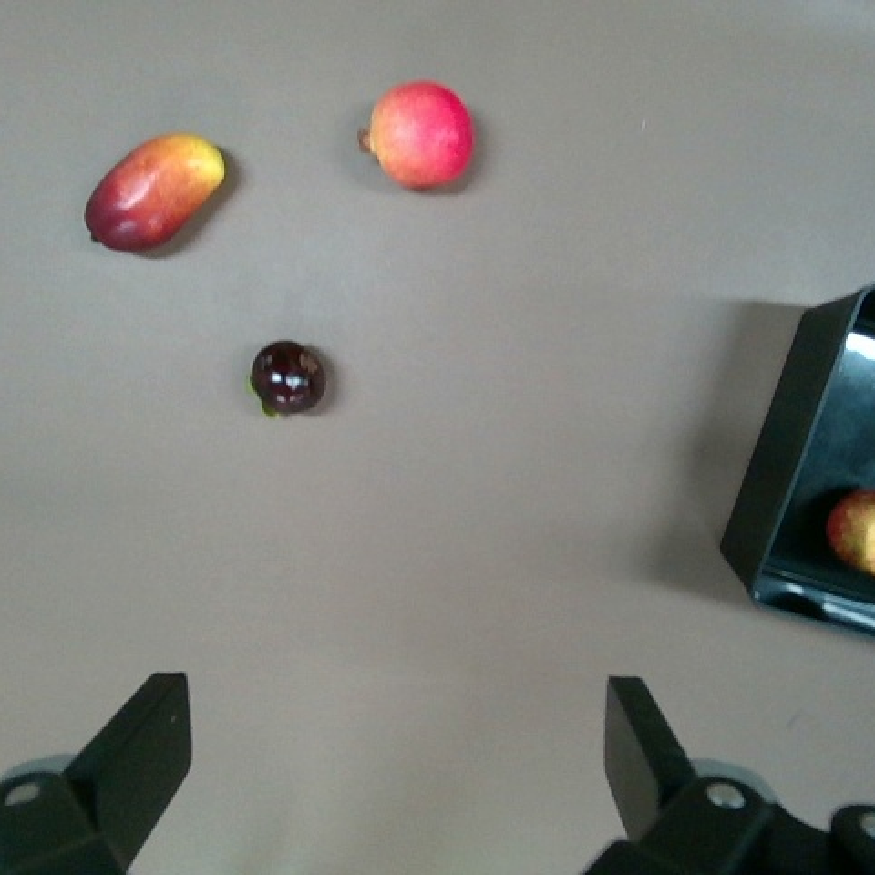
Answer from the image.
Facing the camera, which way do I nudge the oval red-yellow mango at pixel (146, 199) so it gets nearer the small dark round fruit at pixel (287, 378), my right or left?
Answer:
Left.
Reading the photo row by row from the top, which of the oval red-yellow mango or the small dark round fruit at pixel (287, 378) would you reach first?
Answer:
The oval red-yellow mango.
Approaching the small dark round fruit at pixel (287, 378) to sweep it apart from the oval red-yellow mango: come at it from the left or right, in camera terms?
Answer:
Left.
